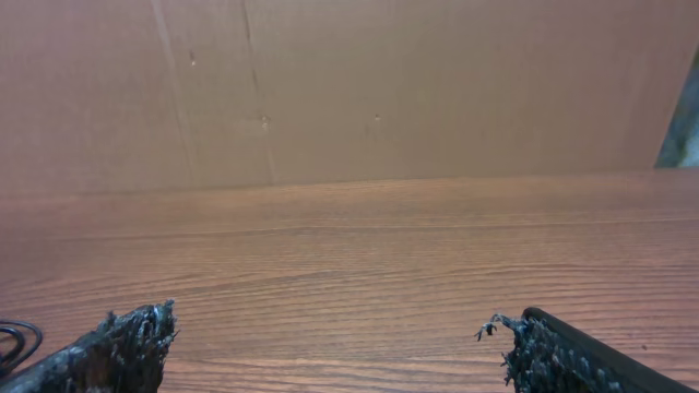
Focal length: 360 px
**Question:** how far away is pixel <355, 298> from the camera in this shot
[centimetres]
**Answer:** Roughly 37 cm.

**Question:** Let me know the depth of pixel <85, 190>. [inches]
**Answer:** That's 27 in.

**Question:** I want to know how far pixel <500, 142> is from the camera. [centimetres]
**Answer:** Around 60 cm.

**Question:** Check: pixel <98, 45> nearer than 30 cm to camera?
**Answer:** no

